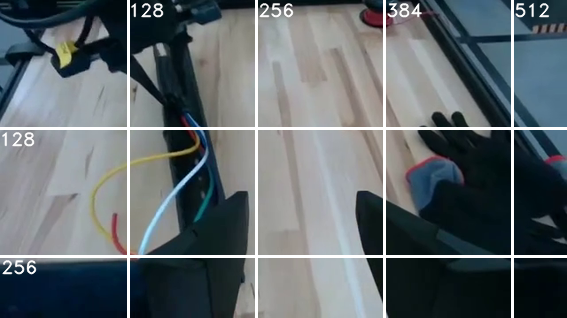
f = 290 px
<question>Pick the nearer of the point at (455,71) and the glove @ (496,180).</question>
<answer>the glove @ (496,180)</answer>
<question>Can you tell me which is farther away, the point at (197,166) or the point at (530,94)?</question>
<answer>the point at (530,94)</answer>
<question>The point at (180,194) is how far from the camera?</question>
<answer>13.0 in</answer>
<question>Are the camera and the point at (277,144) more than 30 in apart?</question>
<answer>no</answer>
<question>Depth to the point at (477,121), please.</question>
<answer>16.8 in</answer>
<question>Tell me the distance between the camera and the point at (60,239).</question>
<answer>12.6 in</answer>
